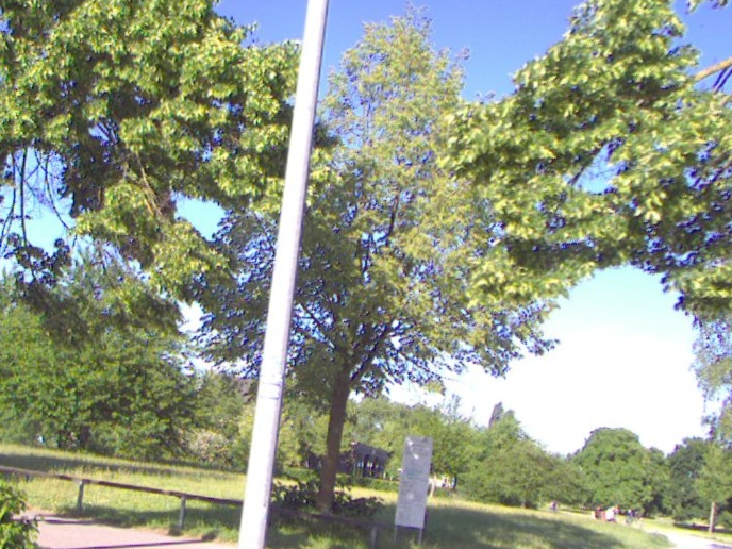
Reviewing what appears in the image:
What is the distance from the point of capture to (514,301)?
6623 millimetres

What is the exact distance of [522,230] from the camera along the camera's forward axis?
658 cm

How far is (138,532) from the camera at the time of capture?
54.6ft

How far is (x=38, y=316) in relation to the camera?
12.8m

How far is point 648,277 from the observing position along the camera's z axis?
7.45m

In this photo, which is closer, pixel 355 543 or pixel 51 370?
pixel 355 543

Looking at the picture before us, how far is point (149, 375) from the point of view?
47130 mm

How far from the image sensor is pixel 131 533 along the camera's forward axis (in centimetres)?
1615

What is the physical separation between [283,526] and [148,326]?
7662mm

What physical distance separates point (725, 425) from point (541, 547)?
34.3 ft

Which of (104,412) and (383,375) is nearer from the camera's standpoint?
(383,375)

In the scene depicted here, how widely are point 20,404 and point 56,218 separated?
37302 millimetres

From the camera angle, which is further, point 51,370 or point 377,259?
point 51,370

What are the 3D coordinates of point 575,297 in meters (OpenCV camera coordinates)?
(1.22, 0.16, 6.80)

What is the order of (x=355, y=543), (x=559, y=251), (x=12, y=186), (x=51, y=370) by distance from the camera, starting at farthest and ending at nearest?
(x=51, y=370), (x=355, y=543), (x=12, y=186), (x=559, y=251)

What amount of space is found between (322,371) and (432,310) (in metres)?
3.04

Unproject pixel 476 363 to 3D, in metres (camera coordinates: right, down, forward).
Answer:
(1.75, 1.43, 18.07)

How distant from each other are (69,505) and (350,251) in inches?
270

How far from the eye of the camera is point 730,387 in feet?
115

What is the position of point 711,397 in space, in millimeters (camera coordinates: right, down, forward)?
(9682, 3544, 32773)

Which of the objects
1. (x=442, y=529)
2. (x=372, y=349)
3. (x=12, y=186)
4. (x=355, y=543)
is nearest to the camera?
(x=12, y=186)

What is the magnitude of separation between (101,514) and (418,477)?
571 centimetres

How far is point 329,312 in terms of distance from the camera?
17.6 meters
